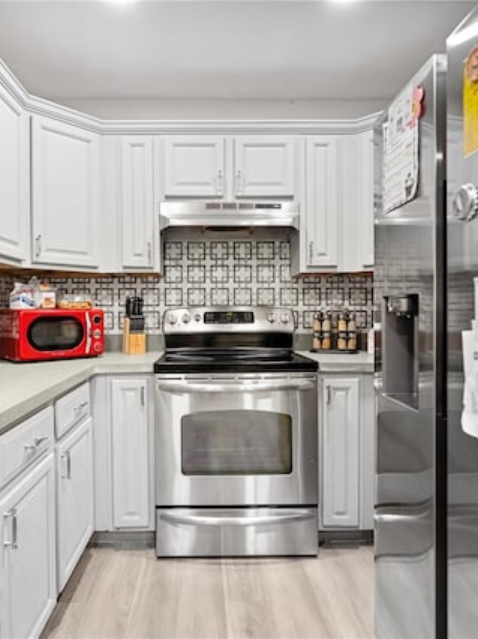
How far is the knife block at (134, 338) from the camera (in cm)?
306.2
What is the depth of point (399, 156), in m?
1.340
